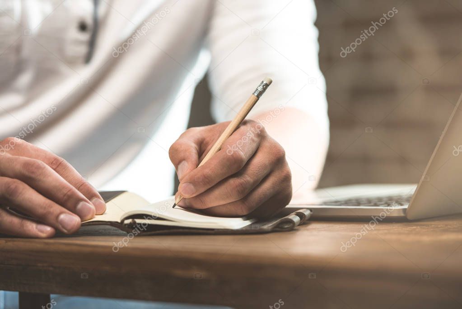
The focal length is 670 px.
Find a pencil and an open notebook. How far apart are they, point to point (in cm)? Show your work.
Pencil: at (235, 123), depth ≈ 78.6 cm
Open notebook: at (182, 219), depth ≈ 68.8 cm
Gap across the image ≈ 11.6 cm
Depth gap = 78.6 − 68.8 = 9.8 cm
Straight-line distance = √(gap across the image² + depth gap²) = √(11.6² + 9.8²) = 15.2 cm
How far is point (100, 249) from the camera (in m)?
0.617
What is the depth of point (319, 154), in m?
1.002
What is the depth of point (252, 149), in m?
0.773
